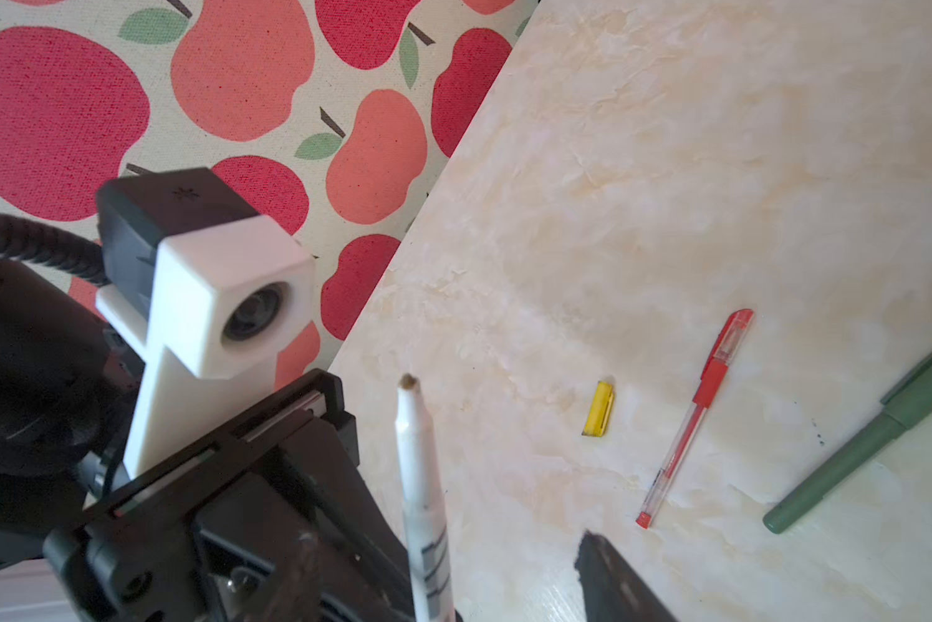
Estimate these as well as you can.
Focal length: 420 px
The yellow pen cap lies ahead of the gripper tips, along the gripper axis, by 20.1 cm.
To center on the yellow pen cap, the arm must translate right.
